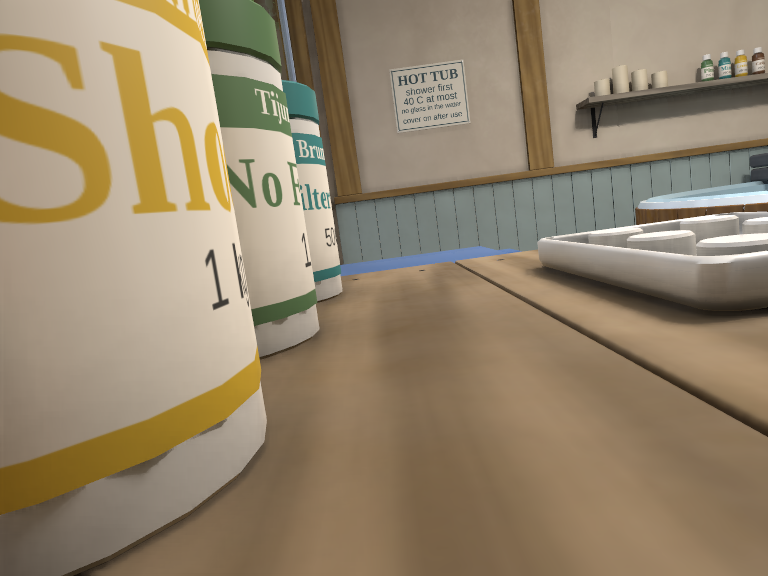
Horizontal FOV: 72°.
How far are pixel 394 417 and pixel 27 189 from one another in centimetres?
8.8

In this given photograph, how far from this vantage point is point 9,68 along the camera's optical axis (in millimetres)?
75

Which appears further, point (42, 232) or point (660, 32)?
point (660, 32)

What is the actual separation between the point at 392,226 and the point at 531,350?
249.6 cm

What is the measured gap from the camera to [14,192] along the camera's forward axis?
75mm

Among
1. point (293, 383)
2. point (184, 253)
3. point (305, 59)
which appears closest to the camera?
point (184, 253)

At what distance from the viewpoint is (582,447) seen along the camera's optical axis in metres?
0.101

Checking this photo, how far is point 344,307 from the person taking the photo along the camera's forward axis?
312 millimetres

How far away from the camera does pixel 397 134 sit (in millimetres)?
2601

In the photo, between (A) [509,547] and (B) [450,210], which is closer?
(A) [509,547]

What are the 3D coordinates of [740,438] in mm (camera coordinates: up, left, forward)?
(-27, -65, 97)

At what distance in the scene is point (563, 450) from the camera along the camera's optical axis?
101 mm

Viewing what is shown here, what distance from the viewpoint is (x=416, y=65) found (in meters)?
2.562

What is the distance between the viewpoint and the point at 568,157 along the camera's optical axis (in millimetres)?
2626

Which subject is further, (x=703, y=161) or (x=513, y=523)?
(x=703, y=161)

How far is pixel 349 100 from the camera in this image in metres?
2.578

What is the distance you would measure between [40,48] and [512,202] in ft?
8.793

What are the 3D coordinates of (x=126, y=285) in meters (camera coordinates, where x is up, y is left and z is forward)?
(0.000, 0.041, 0.086)

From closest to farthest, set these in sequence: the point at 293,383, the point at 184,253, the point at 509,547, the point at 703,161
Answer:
the point at 509,547 → the point at 184,253 → the point at 293,383 → the point at 703,161

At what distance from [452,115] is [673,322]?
2562mm

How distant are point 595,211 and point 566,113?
0.501 m

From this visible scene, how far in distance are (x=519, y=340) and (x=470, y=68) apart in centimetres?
264.0

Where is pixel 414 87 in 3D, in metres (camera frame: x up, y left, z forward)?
(0.967, -0.147, 2.568)
